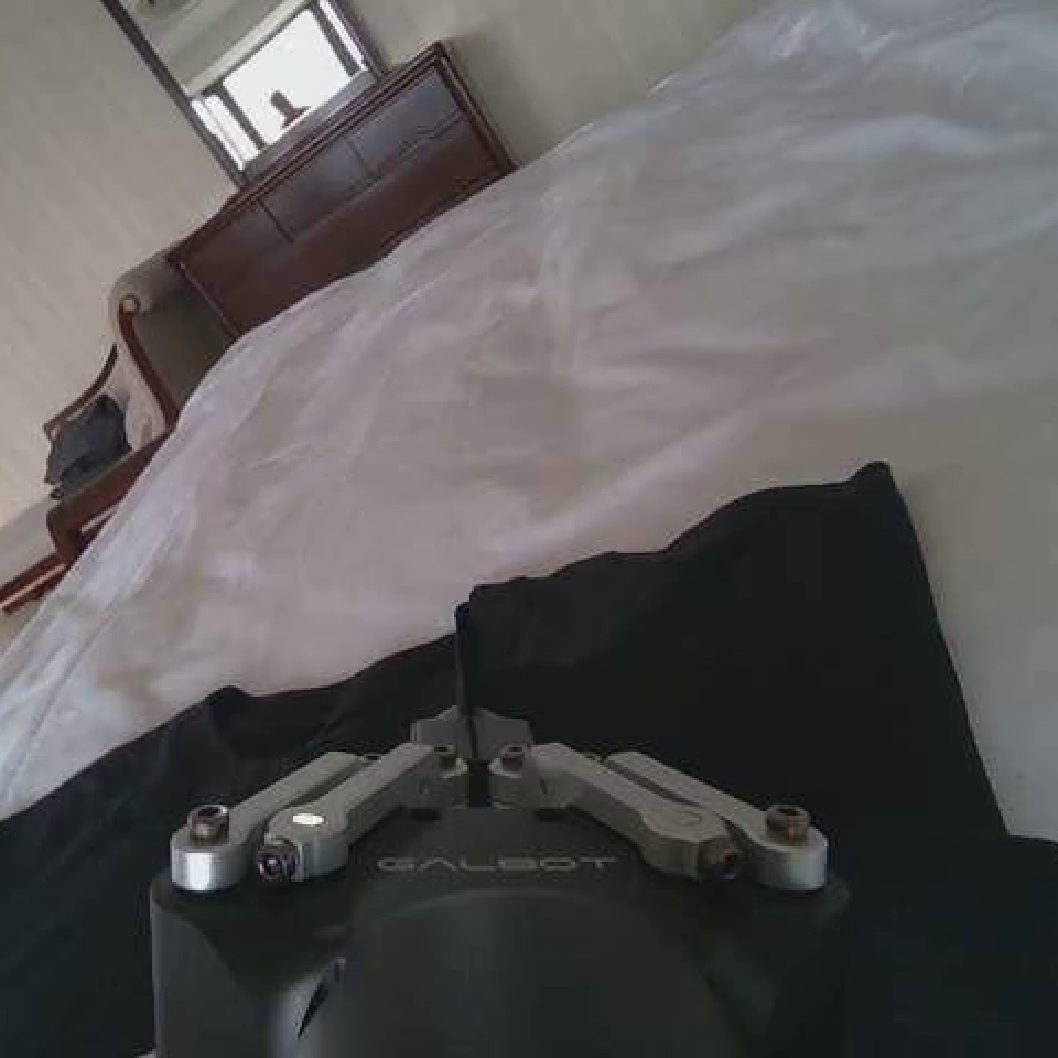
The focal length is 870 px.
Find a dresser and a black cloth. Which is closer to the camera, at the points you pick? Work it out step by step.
Dresser: pixel (406, 148), depth: about 275.6 cm
Black cloth: pixel (770, 655), depth: about 25.7 cm
Comparison: 25.7 < 275.6
Closer: black cloth
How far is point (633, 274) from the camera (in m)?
0.593
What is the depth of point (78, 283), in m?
3.528
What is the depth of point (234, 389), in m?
1.241
